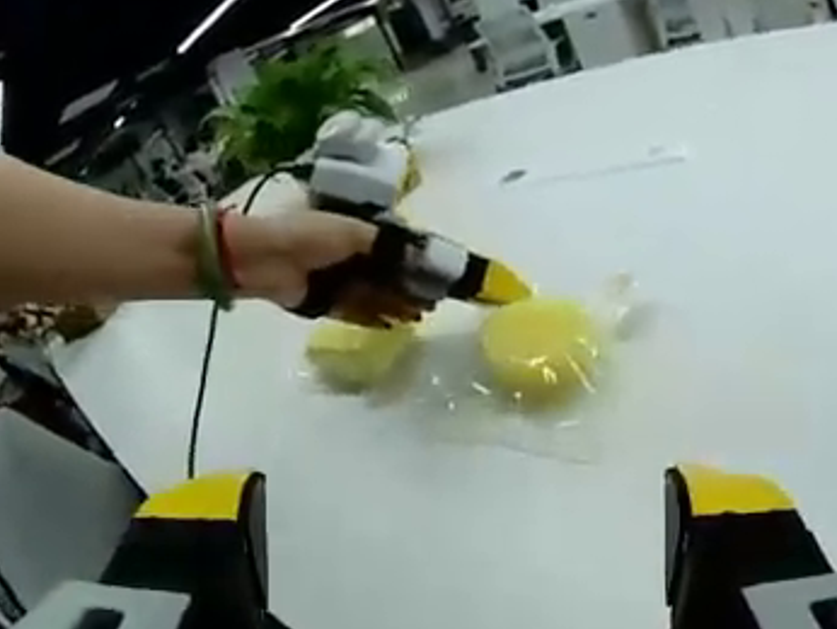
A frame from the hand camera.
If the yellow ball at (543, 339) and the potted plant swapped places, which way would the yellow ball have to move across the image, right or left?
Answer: left
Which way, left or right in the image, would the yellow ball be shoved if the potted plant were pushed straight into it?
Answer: right
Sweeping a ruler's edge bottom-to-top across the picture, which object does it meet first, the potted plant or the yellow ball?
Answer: the yellow ball
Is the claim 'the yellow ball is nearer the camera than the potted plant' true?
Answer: yes
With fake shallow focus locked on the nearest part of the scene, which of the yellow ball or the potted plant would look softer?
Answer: the potted plant
